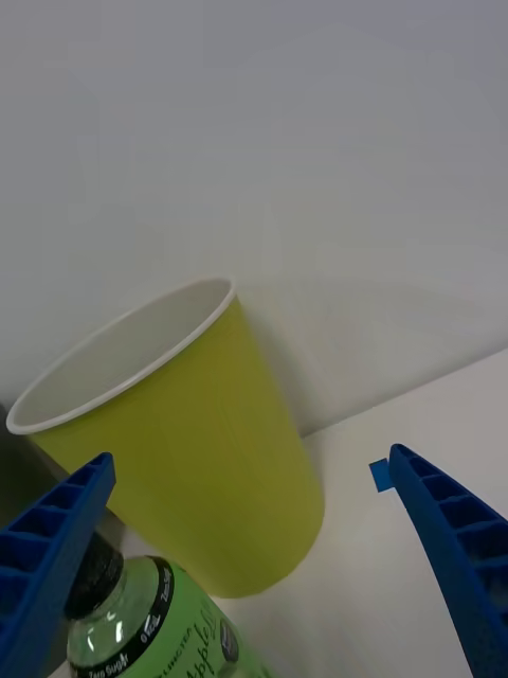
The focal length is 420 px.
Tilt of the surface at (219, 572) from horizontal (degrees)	84
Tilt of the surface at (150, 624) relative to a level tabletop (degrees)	48
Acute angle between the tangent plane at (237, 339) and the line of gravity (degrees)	9
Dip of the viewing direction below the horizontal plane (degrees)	22
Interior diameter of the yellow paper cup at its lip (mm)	193
